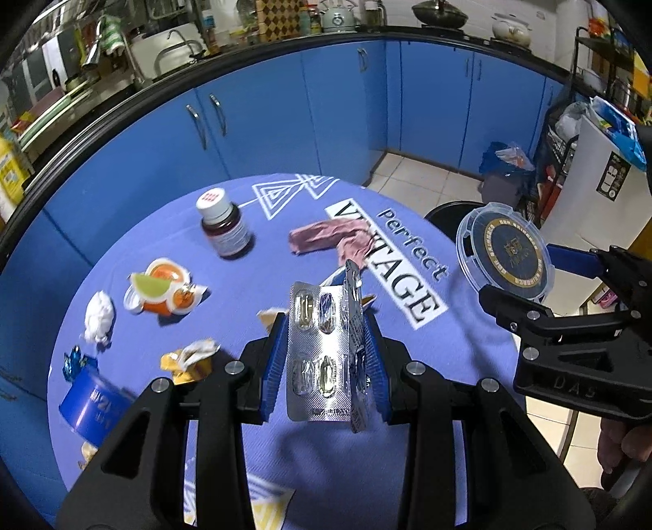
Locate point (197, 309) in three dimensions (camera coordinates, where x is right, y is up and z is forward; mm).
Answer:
(-123, -45, 216)

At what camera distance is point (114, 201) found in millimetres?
323

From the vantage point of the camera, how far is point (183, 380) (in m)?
0.17

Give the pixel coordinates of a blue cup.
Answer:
[92,406]

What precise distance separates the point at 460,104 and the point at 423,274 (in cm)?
121.2

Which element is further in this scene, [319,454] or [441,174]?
[441,174]

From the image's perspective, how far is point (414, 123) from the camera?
1168 mm

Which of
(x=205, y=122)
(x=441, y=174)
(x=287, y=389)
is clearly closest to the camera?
(x=287, y=389)

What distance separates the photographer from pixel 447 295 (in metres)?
0.20

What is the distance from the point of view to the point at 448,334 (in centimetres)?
17.4

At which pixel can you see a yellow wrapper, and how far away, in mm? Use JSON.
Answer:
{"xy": [190, 361], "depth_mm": 142}

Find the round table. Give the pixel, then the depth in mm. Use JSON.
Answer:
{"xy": [285, 469], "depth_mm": 126}

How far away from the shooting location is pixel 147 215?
39.8 centimetres

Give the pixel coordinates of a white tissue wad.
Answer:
[98, 316]

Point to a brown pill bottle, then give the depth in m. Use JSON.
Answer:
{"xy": [224, 232], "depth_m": 0.222}

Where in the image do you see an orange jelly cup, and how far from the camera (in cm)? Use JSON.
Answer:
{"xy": [183, 297], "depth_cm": 20.5}

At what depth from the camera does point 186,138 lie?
0.41m

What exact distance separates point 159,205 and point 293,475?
19.65 inches

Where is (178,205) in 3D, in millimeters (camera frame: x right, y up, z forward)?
(-228, 88, 334)

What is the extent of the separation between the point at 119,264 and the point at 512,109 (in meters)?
1.47

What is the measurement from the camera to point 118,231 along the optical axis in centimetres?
35.1

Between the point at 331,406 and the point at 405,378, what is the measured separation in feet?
0.16

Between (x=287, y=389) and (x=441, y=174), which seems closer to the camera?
(x=287, y=389)
